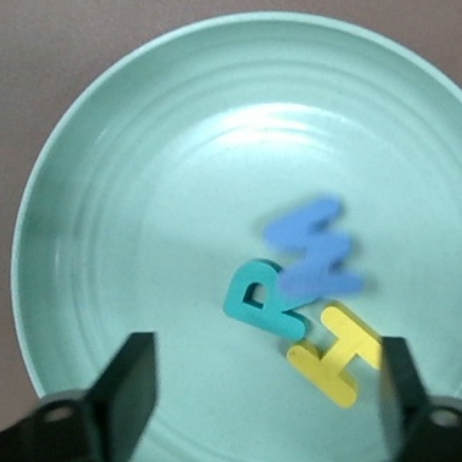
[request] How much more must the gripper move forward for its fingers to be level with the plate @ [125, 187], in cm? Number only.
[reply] 7.0
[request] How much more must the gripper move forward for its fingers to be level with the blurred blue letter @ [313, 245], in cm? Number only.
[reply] 5.4
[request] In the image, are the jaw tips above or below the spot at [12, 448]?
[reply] above
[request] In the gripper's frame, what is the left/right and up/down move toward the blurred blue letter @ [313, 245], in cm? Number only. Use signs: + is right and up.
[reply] (1.4, 2.7)
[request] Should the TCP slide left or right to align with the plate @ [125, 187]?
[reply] left
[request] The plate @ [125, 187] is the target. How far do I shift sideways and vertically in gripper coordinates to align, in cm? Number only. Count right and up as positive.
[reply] (-6.3, 4.7)
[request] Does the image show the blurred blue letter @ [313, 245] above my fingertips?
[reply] yes
